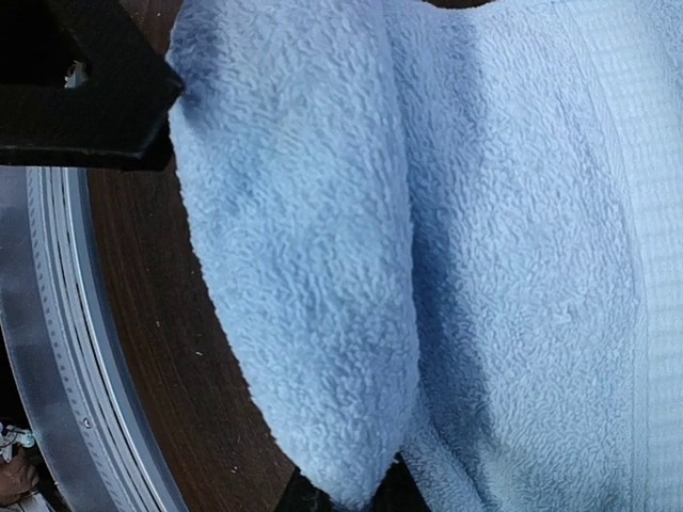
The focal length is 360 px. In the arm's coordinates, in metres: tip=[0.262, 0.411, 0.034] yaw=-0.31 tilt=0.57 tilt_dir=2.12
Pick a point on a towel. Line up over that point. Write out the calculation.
Towel: at (432, 196)
Going straight down, the gripper lands at: (385, 410)
Error right in the image ≈ 0.017 m
Error up in the image ≈ 0.069 m
Image right, in the arm's axes = (cos(yaw), sin(yaw)) = (cos(-0.31), sin(-0.31)) = (0.952, -0.305)
Image up, in the arm's axes = (-sin(yaw), cos(yaw)) = (0.305, 0.952)
Move = error right * image right + error up * image up = 0.017 * (0.952, -0.305) + 0.069 * (0.305, 0.952) = (0.037, 0.061) m
Goal = tip + move = (0.262, 0.411) + (0.037, 0.061) = (0.299, 0.472) m
Distance to move = sqrt(0.037^2 + 0.061^2) = 0.071 m
Lined up before moving (within 0.02 m)? 0.071 >= 0.02, so no
